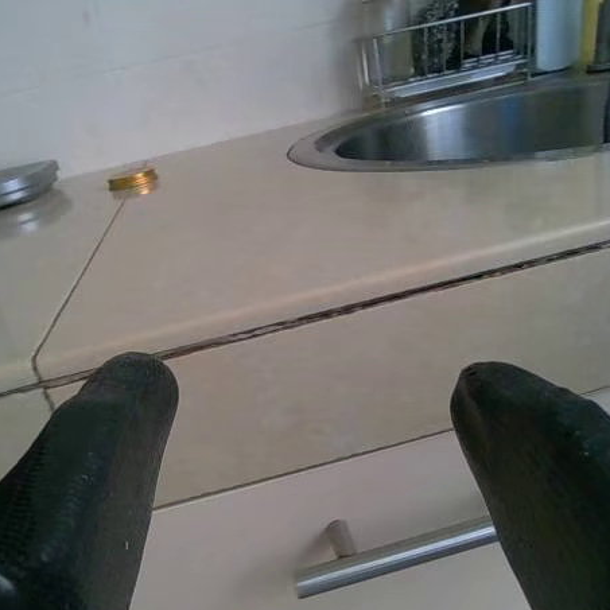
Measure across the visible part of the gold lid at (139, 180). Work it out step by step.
Real span ≈ 4.9 cm
Edge pixels: (111, 191), (157, 175)
Span in the image = √((157 − 111)² + (191 − 175)²) = 49 px
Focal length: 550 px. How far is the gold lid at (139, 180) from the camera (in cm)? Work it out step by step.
Depth = focal length × real span / span in the image = 550 × 4.9 / 49 = 55.0 cm
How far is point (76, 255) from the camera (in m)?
0.35
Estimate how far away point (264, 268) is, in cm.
25.5
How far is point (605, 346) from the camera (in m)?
0.24
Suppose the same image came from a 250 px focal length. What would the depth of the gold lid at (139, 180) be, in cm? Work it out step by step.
Depth = focal length × real span / span in the image = 250 × 4.9 / 49 = 25.0 cm
